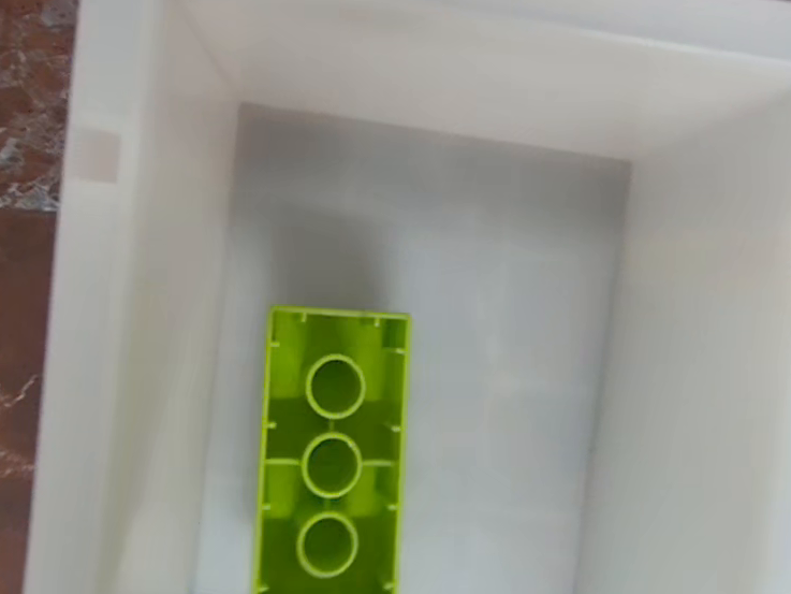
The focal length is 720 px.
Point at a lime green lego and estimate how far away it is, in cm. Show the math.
Position in the image: (333, 355)
Edges: (260, 467), (401, 474)
Span in the image = √((401 − 260)² + (474 − 467)²) = 141 px
Real span ≈ 3.1 cm
Depth = focal length × real span / span in the image = 720 × 3.1 / 141 = 15.8 cm
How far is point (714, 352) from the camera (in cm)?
13.4
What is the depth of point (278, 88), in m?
0.158
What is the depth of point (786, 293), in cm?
11.4
